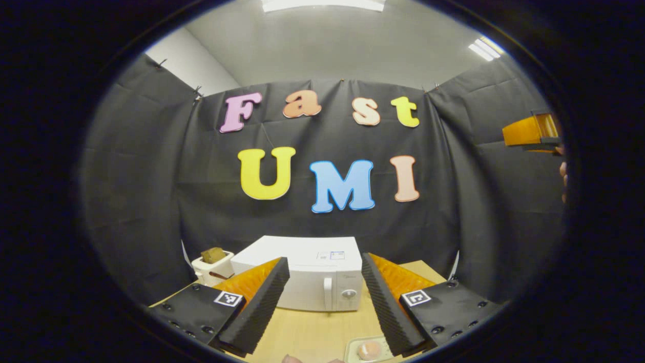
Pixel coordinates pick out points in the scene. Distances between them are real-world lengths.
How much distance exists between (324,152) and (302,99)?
0.494 metres

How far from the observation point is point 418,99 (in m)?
1.091

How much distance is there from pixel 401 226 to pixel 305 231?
2.066 ft

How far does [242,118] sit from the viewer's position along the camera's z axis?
1.000 m

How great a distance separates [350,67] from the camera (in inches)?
79.36

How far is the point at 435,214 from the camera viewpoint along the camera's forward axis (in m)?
0.934

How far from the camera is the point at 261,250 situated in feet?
1.877

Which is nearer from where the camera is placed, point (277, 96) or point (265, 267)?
point (265, 267)

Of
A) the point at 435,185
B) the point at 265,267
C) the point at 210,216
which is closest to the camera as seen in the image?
the point at 265,267

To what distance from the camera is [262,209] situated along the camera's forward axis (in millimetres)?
917

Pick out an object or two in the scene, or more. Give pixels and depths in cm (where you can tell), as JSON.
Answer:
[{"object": "white box-shaped microwave oven", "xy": [303, 276], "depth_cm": 43.1}, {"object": "light wooden table", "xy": [313, 329]}, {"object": "white toaster", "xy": [212, 267], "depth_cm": 49.0}, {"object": "pale rectangular tray", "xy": [366, 351]}]

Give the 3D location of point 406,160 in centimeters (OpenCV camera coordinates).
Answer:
(57.2, -16.3, 100.2)

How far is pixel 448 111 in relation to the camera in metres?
0.876

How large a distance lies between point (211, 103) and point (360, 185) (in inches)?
55.42

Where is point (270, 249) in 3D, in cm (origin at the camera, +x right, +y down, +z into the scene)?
(-21.4, 31.3, 58.8)

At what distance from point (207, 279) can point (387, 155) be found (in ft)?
4.165

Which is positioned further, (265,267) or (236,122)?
(236,122)

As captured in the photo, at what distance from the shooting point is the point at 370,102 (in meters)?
1.062
